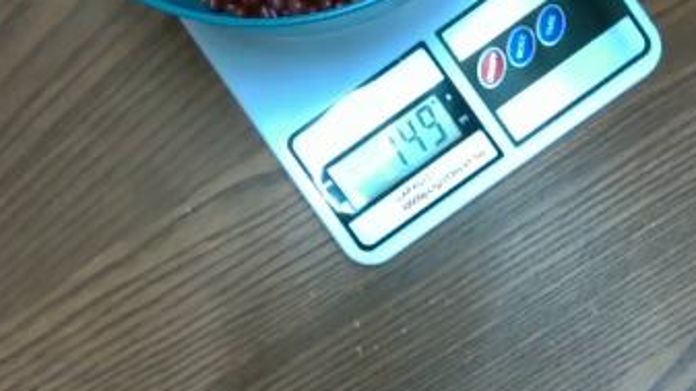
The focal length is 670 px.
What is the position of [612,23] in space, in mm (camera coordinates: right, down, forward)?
(105, -68, 261)

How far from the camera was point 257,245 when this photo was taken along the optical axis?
0.29 meters

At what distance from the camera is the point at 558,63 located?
0.862ft

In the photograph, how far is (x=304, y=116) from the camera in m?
0.27

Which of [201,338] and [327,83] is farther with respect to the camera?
[201,338]

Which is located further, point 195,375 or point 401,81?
point 195,375

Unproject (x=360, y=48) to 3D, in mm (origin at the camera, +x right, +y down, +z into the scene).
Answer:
(5, -58, 266)

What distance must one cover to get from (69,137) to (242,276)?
0.10 m

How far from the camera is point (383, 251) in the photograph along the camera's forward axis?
26.8cm

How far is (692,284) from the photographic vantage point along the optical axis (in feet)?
0.88

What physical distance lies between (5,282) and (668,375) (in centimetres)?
28.5

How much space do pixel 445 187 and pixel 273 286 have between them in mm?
84

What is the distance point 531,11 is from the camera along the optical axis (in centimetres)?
26.2

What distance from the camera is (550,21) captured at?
26.2cm

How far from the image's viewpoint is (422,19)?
265 mm

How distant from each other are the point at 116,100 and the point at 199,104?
3.7cm
